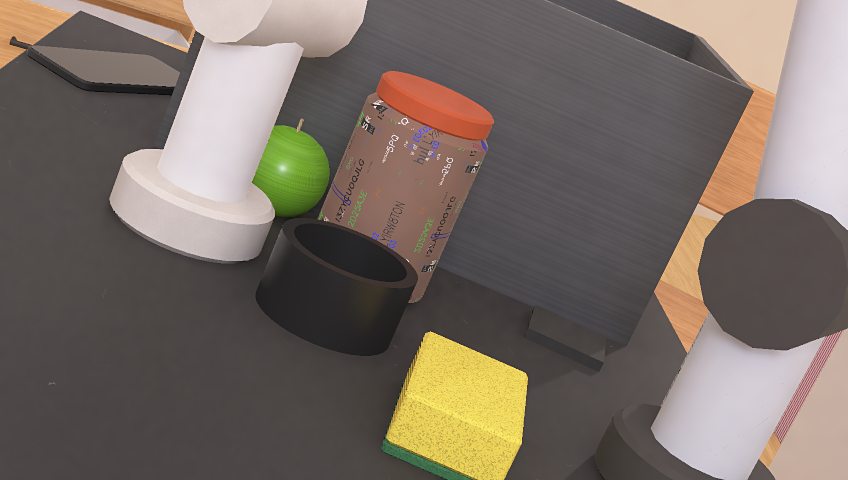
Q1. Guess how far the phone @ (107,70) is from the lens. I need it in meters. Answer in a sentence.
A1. From the lens, the phone @ (107,70) is about 1.149 m away.

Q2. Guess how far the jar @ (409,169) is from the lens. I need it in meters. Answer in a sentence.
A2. From the lens, the jar @ (409,169) is about 0.880 m away.

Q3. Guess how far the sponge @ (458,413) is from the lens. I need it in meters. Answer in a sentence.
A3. From the lens, the sponge @ (458,413) is about 0.705 m away.

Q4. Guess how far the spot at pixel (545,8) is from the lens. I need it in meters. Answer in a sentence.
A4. From the lens, the spot at pixel (545,8) is about 0.986 m away.

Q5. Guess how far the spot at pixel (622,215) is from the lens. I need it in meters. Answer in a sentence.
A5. From the lens, the spot at pixel (622,215) is about 1.025 m away.

